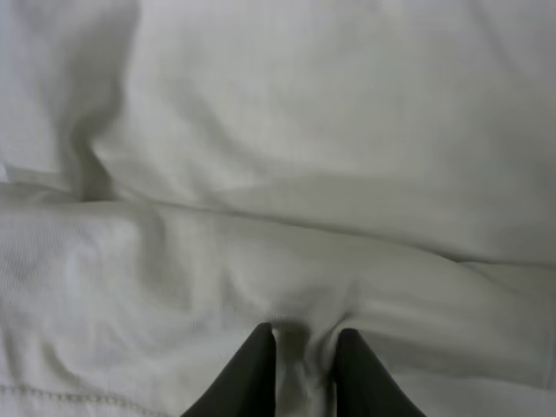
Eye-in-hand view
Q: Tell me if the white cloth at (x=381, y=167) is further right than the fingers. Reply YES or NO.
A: YES
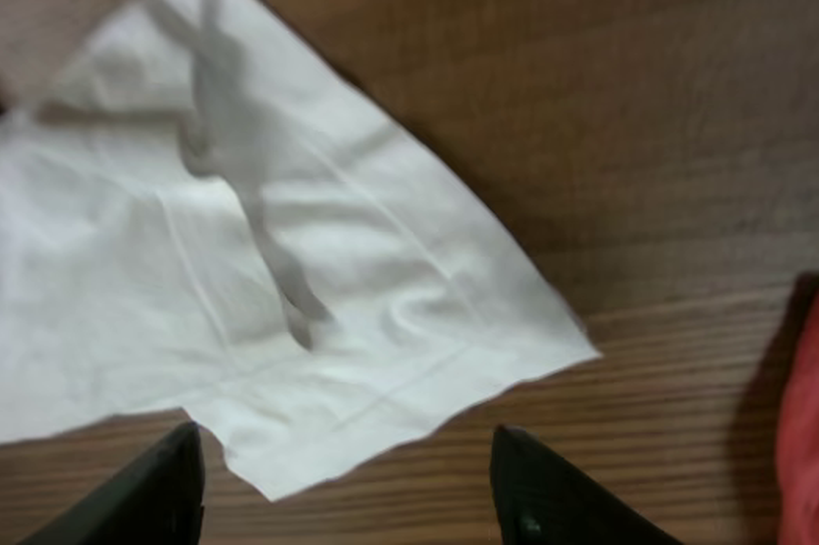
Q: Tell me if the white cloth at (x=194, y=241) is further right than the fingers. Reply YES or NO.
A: NO
